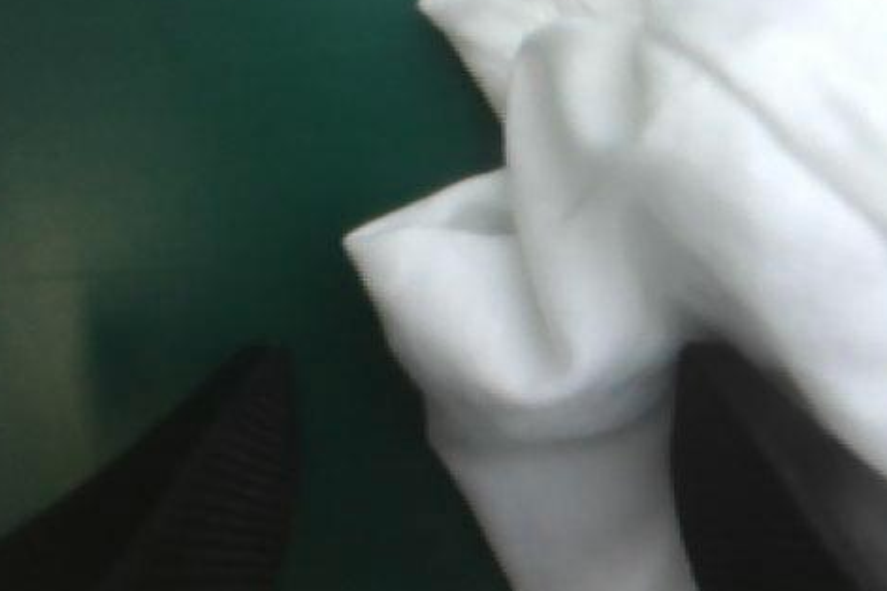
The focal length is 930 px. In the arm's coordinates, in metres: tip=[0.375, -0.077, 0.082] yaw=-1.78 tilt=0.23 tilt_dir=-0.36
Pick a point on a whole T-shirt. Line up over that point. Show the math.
Whole T-shirt: at (769, 23)
Where the gripper would land: (496, 410)
Error right in the image ~ 0.035 m
Error up in the image ~ 0.048 m
Image right, in the arm's axes = (cos(yaw), sin(yaw)) = (cos(-1.78), sin(-1.78)) = (-0.208, -0.978)
Image up, in the arm's axes = (-sin(yaw), cos(yaw)) = (0.978, -0.208)
Move = error right * image right + error up * image up = 0.035 * (-0.208, -0.978) + 0.048 * (0.978, -0.208) = (0.040, -0.044) m
New position = tip + move = (0.375, -0.077) + (0.040, -0.044) = (0.415, -0.121) m
Distance to move = sqrt(0.040**2 + (-0.044)**2) = 0.059 m
Lined up before the move (within 0.02 m)? 0.059 >= 0.02, so no
